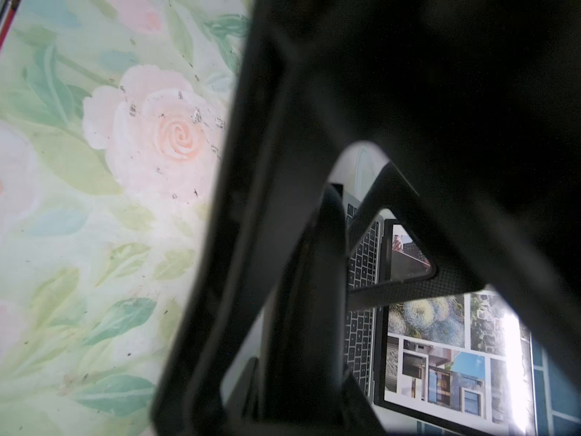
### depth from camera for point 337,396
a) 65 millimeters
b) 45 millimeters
a)

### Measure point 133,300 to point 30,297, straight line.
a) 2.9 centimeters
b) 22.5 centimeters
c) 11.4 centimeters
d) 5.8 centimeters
d)

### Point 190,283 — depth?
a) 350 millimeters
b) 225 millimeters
b)

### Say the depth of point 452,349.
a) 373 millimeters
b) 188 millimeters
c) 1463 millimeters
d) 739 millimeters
a)

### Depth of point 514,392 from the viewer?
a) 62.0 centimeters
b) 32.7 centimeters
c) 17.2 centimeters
b)

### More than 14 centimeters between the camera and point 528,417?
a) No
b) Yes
b)

